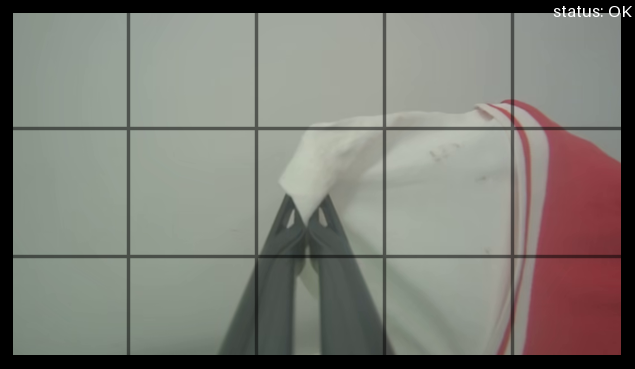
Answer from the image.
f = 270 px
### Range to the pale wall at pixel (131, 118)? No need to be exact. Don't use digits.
three hundred eighty-seven millimetres

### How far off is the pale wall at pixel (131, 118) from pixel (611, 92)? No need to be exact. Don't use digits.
seven hundred seventy-six millimetres

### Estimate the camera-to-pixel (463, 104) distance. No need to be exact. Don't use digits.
four hundred nineteen millimetres

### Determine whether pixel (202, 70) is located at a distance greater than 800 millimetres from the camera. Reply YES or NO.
NO

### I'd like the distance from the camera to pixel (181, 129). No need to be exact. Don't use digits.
four hundred four millimetres

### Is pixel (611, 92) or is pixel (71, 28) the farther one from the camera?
pixel (611, 92)

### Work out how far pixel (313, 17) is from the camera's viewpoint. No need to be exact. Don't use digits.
three hundred fifty-eight millimetres

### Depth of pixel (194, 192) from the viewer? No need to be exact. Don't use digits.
four hundred thirty-six millimetres

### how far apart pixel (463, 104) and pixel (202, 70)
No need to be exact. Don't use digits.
three hundred ninety-seven millimetres

